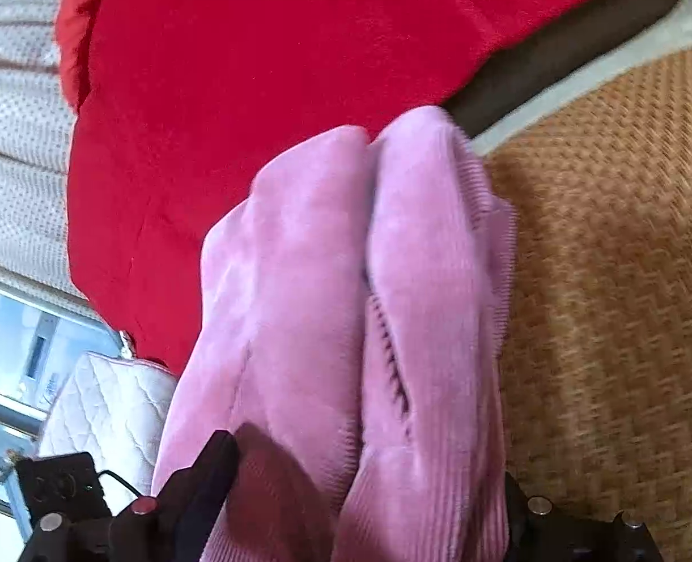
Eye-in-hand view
Quick check: how far is the white quilted bag at (102, 412) from the spot at pixel (348, 260)? It may not be in the frame, in which case answer "unknown". Somewhere around 108.6 cm.
I'd like the distance from the camera to the spot at pixel (281, 519). I'd estimate 8.5 cm.
